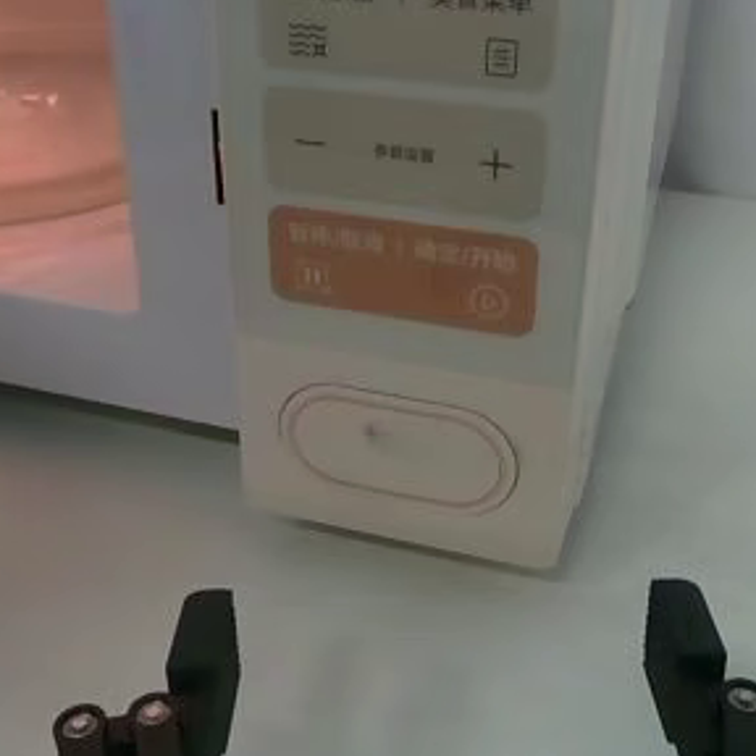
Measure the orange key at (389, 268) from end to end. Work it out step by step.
Actual size ≈ 5.9 cm
Opposite edges: (269, 251), (537, 289)
Size in the image = √((537 - 269)² + (289 - 251)²) = 271 px
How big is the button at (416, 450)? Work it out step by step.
Actual size ≈ 5.7 cm
Opposite edges: (278, 424), (516, 470)
Size in the image = √((516 - 278)² + (470 - 424)²) = 242 px
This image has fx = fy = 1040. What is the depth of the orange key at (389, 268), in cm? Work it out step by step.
Distance from the camera = focal length · actual size / size in the image = 1040 · 5.9 / 271 = 22.6 cm
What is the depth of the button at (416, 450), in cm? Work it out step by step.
Distance from the camera = focal length · actual size / size in the image = 1040 · 5.7 / 242 = 24.5 cm
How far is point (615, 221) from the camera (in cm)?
22.0
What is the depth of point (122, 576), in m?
0.27
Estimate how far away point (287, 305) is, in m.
0.23
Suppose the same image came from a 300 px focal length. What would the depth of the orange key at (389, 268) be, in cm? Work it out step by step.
Distance from the camera = focal length · actual size / size in the image = 300 · 5.9 / 271 = 6.5 cm
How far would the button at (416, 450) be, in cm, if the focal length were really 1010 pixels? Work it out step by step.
Distance from the camera = focal length · actual size / size in the image = 1010 · 5.7 / 242 = 23.8 cm
